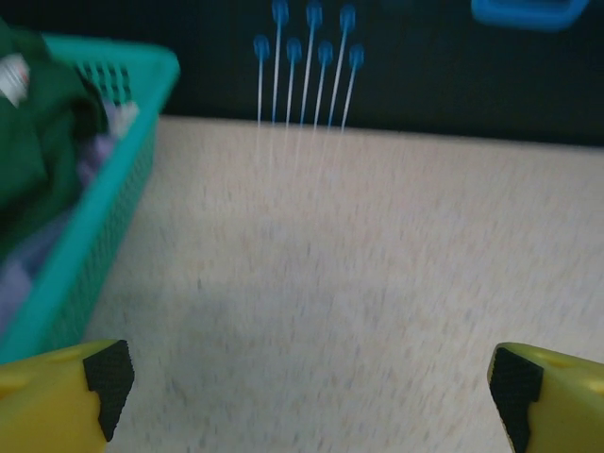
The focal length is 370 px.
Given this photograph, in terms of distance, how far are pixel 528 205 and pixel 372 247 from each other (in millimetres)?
204

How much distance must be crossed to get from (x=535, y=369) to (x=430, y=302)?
224 millimetres

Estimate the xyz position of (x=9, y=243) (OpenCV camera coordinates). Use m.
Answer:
(-0.153, 0.009, 0.191)

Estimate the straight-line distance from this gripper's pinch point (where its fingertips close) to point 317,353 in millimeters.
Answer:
165

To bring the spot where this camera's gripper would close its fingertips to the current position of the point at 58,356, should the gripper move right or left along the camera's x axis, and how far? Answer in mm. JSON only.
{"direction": "left", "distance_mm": 56}

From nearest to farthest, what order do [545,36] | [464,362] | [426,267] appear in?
[464,362], [426,267], [545,36]

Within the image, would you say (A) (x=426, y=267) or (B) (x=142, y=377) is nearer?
(B) (x=142, y=377)

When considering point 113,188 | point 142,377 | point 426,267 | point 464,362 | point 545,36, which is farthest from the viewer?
point 545,36

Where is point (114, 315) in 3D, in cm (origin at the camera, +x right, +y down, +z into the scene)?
(-13.0, 6.2, 25.2)

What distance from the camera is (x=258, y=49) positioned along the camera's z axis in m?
0.418

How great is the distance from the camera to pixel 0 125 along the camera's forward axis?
202 millimetres

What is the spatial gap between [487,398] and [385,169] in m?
0.251

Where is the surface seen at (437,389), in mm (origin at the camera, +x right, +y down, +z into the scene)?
(89, 108, 240)

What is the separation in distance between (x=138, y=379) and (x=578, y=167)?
1.789 ft

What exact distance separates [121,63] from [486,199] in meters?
0.384

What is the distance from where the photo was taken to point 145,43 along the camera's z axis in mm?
408

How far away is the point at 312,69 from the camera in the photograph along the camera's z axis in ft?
1.431

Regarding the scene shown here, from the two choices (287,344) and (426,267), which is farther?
(426,267)

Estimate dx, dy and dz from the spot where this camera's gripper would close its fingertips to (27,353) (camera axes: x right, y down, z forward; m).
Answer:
(-0.104, 0.014, 0.043)

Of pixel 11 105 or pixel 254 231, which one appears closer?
pixel 11 105

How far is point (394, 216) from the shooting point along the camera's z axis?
0.359 metres

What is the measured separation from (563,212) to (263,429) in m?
0.382

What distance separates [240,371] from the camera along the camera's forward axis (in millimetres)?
235

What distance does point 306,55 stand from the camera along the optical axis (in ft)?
1.394

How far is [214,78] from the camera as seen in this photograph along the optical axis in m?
0.438

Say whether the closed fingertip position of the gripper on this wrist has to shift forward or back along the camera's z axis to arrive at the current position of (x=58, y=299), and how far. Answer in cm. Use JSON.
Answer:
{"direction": "forward", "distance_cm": 6.0}

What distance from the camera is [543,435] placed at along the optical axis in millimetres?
73
